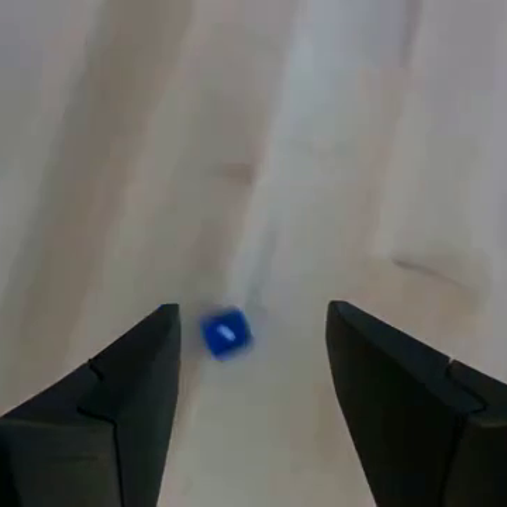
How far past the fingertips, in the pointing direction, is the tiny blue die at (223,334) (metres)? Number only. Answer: 0.032
